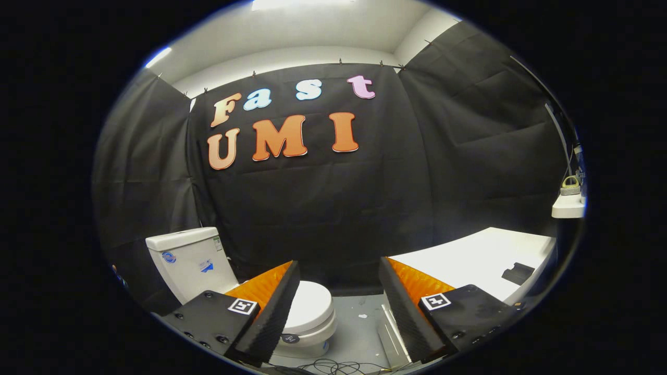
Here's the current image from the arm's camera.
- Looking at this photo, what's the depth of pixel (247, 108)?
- About 106.7cm.
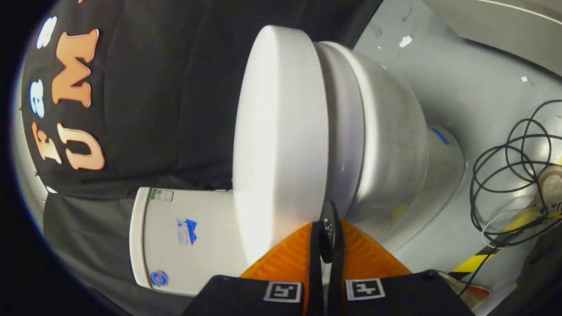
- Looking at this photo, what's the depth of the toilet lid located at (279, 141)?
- About 11.6cm.
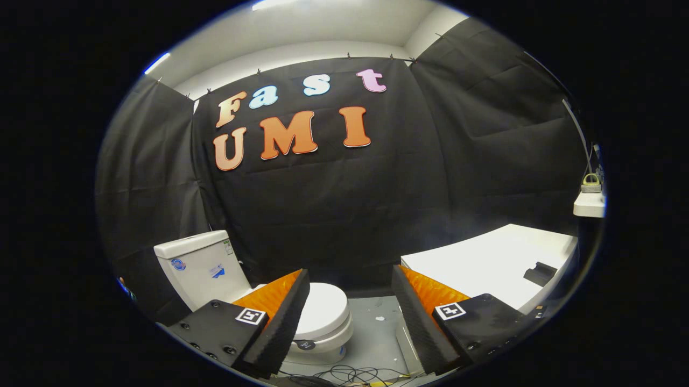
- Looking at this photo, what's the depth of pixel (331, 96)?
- About 100.8cm.
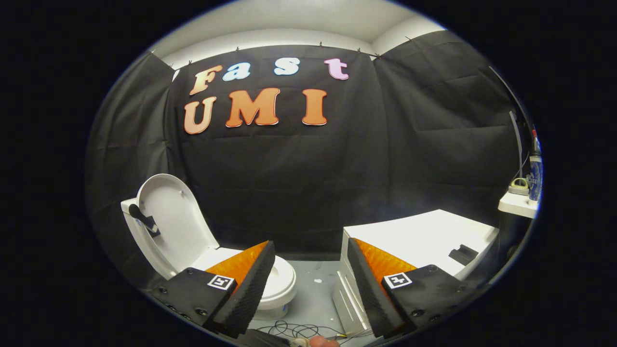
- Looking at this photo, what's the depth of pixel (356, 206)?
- About 110.5cm.
